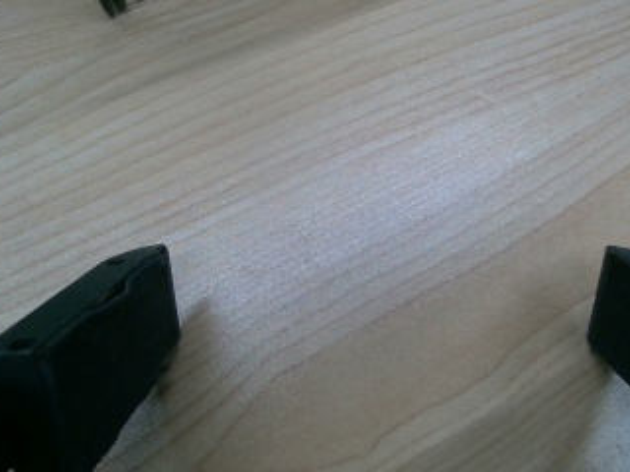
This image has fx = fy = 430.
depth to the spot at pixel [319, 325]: 9.8 cm
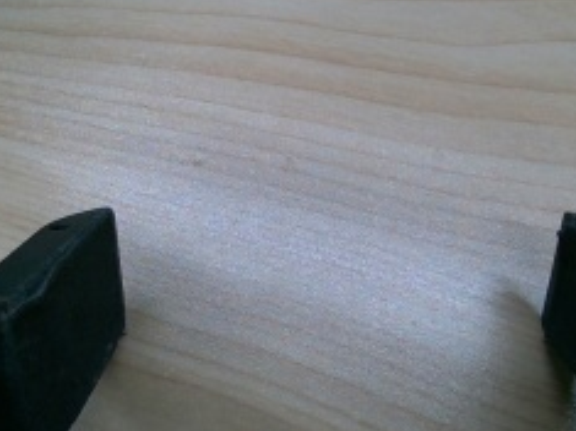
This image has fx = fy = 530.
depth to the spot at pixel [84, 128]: 12.3 cm
